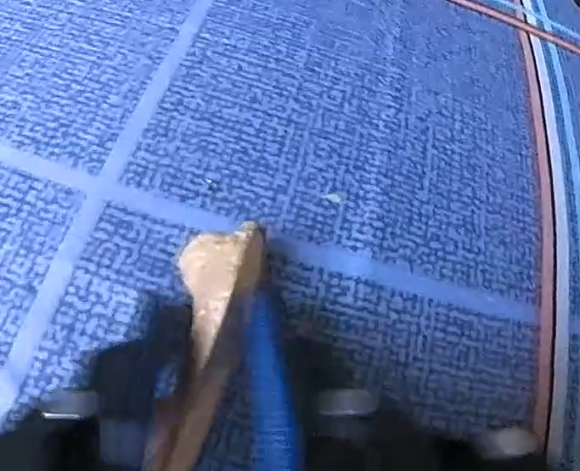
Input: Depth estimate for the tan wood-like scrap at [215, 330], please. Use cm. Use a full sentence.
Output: Relative to the camera, the tan wood-like scrap at [215, 330] sits at a depth of 11.7 cm.
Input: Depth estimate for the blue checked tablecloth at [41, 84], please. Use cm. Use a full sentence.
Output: Relative to the camera, the blue checked tablecloth at [41, 84] sits at a depth of 15.1 cm.
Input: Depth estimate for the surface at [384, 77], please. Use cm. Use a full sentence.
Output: Relative to the camera, the surface at [384, 77] sits at a depth of 18.9 cm.
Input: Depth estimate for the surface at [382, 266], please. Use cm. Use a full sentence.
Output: Relative to the camera, the surface at [382, 266] sits at a depth of 15.3 cm.
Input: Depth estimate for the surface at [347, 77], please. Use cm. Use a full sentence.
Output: Relative to the camera, the surface at [347, 77] sits at a depth of 18.4 cm.
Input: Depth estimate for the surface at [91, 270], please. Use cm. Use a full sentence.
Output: Relative to the camera, the surface at [91, 270] sits at a depth of 13.0 cm.
